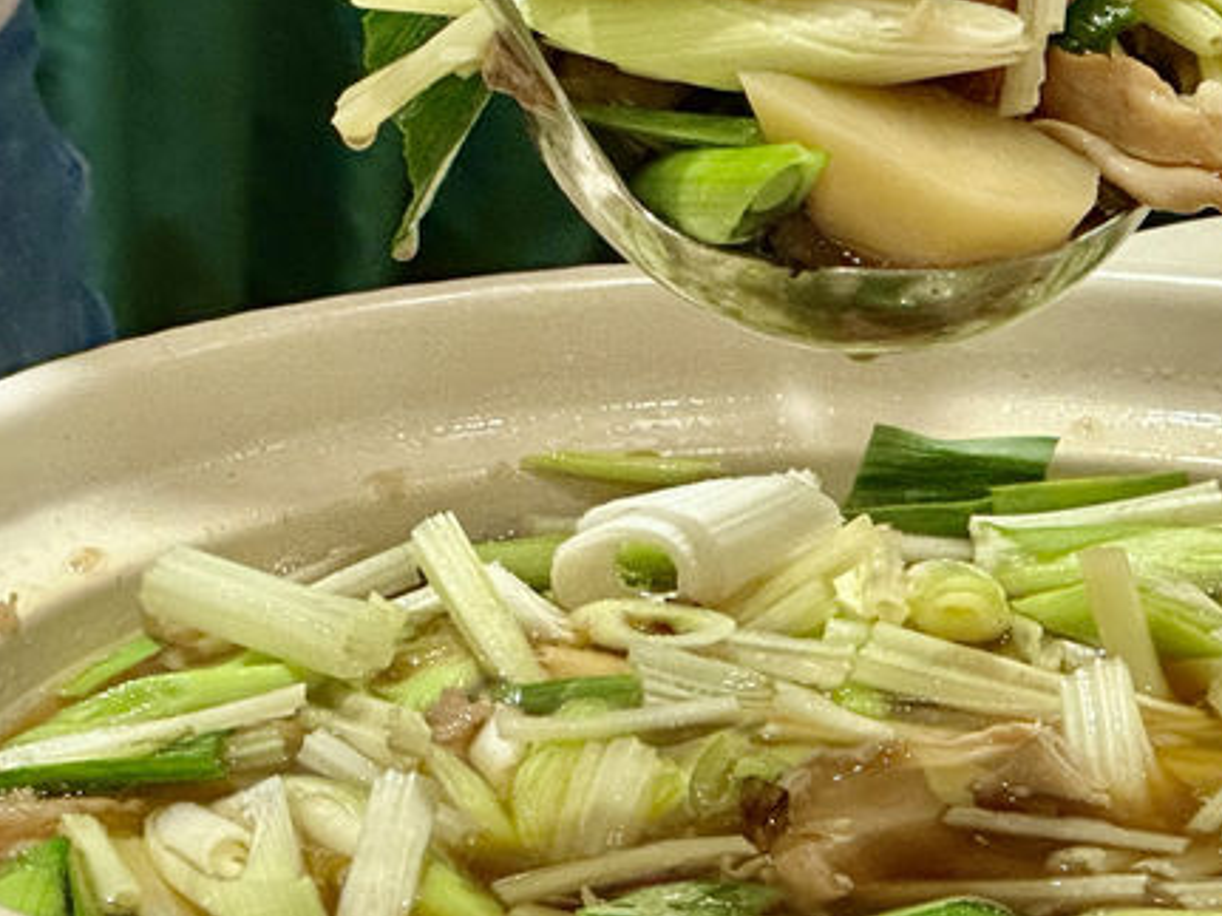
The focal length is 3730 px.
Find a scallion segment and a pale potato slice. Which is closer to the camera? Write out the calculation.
Scallion segment: pixel (114, 772), depth: about 71.6 cm
Pale potato slice: pixel (925, 171), depth: about 60.0 cm
Compare the depths: 60.0 < 71.6
Closer to the camera: pale potato slice
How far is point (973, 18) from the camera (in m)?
0.606
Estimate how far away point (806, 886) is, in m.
0.672
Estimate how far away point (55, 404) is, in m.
0.791
